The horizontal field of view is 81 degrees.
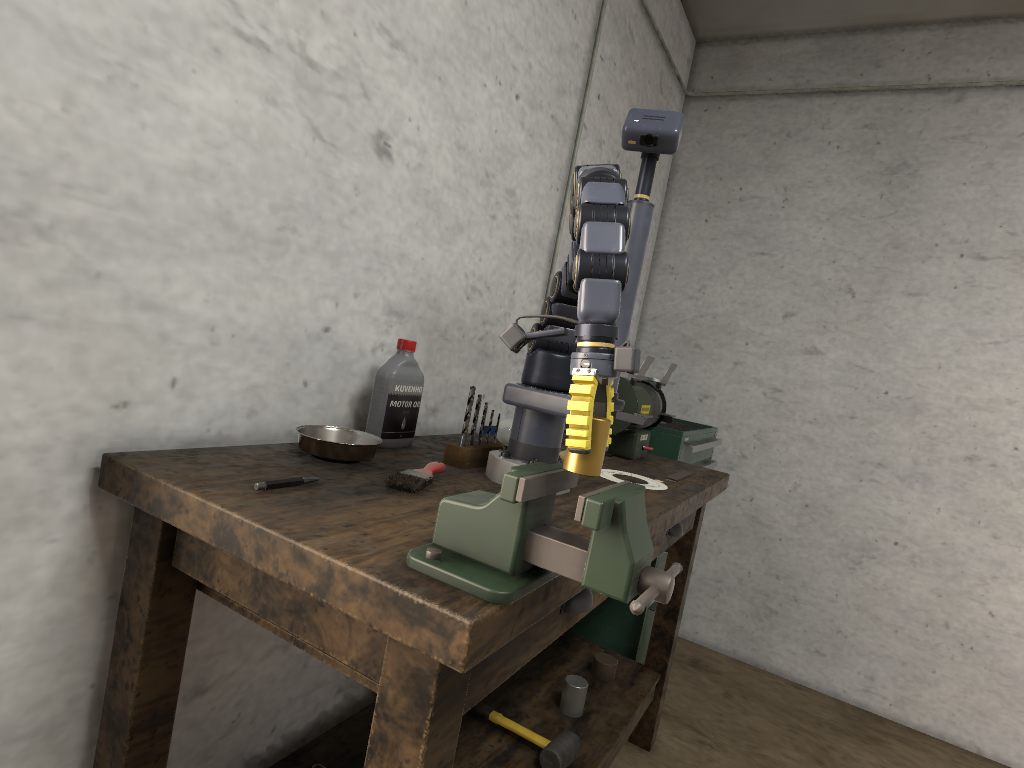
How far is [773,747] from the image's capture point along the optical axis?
1985mm

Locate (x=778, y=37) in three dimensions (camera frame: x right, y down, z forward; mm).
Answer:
(1167, -1518, 2621)

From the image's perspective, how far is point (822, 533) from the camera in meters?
2.458

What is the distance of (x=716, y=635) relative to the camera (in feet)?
8.648

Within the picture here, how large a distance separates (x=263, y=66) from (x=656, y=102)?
77.09 inches

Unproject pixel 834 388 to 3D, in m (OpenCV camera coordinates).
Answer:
(1.326, 0.019, 2.460)

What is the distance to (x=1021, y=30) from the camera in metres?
2.221

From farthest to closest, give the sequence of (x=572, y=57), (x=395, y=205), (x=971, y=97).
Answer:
1. (x=971, y=97)
2. (x=572, y=57)
3. (x=395, y=205)

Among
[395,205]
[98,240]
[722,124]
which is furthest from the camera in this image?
[722,124]

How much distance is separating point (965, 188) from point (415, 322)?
2.225 m

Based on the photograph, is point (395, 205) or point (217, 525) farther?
point (395, 205)

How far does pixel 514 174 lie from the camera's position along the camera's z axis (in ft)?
5.425

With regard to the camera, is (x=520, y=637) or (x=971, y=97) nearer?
(x=520, y=637)

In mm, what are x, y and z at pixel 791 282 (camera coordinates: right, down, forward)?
(1193, -433, 2554)

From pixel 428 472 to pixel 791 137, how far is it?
238.9cm

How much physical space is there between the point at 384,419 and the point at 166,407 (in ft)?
1.295

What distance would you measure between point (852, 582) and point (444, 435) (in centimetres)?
188.7

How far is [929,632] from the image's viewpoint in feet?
7.462

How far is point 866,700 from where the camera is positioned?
7.746 ft

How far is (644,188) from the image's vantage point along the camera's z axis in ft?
3.619

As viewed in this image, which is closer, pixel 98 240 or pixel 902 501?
pixel 98 240

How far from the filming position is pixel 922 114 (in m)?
2.357

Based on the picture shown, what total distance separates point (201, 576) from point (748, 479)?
231.1cm
